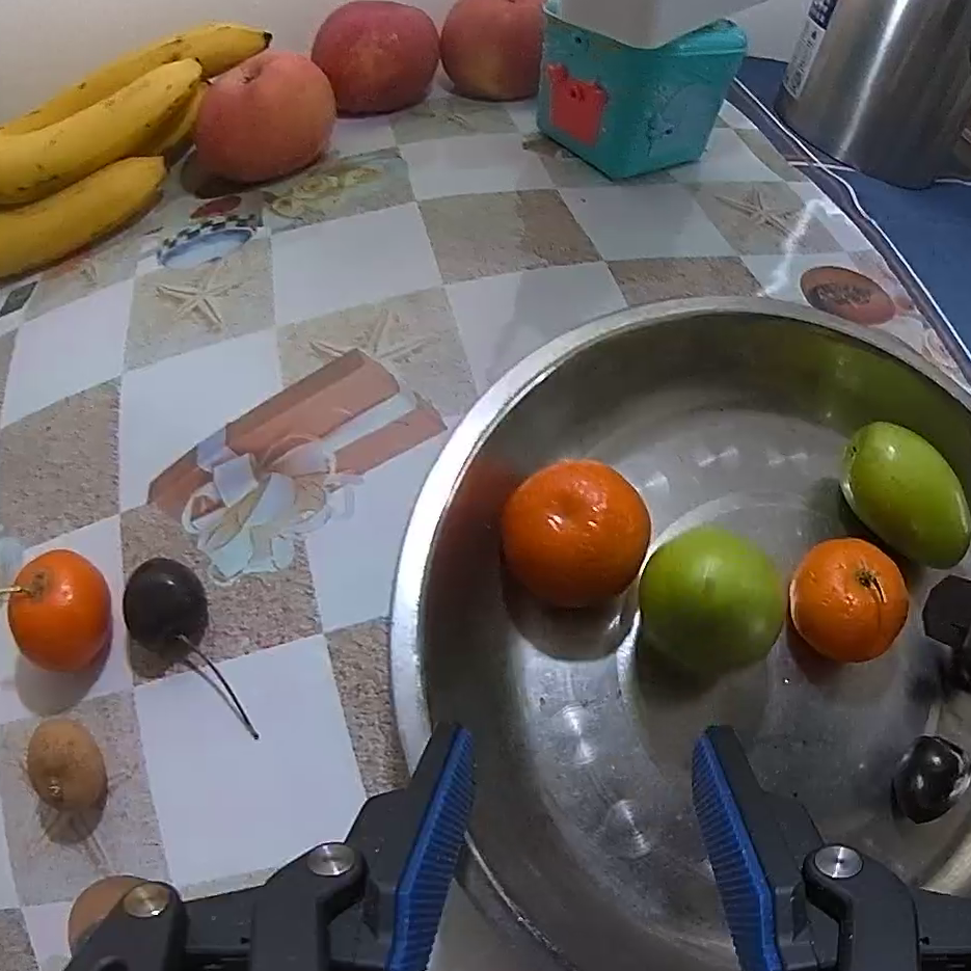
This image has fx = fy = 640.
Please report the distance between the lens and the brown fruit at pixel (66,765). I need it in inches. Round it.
5 inches.
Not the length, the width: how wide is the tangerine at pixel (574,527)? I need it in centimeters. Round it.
4 centimeters.
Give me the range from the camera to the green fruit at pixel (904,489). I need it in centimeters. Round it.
18 centimeters.
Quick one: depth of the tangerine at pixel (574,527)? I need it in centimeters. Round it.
16 centimeters.
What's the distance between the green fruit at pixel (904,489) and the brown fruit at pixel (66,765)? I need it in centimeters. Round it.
26 centimeters.
